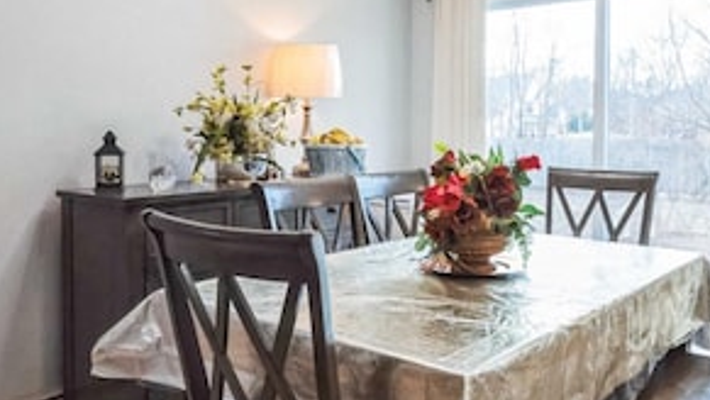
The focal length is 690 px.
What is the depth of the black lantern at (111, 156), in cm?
264.6
